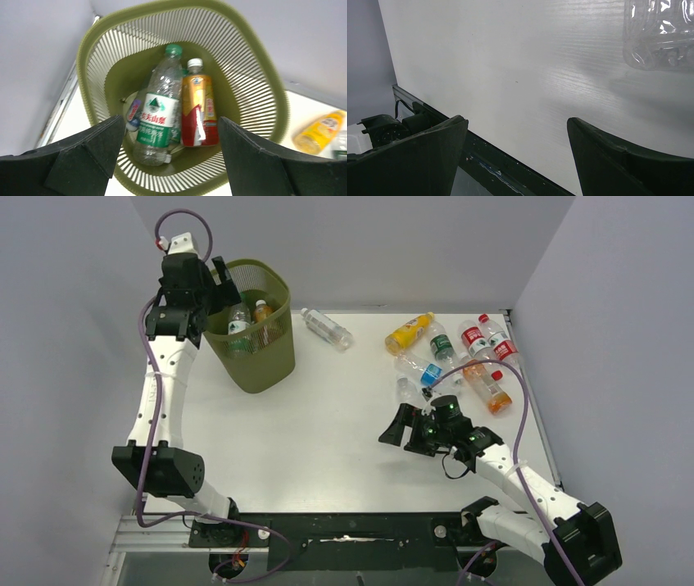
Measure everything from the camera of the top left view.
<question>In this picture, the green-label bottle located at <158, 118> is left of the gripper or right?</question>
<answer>Left</answer>
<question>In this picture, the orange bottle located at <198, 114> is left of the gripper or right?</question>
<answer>Right</answer>
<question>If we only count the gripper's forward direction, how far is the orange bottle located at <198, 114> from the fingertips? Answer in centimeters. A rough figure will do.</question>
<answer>Approx. 11 centimeters</answer>
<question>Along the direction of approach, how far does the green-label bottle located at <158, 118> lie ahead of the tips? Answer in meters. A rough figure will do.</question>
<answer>Approx. 0.11 meters</answer>
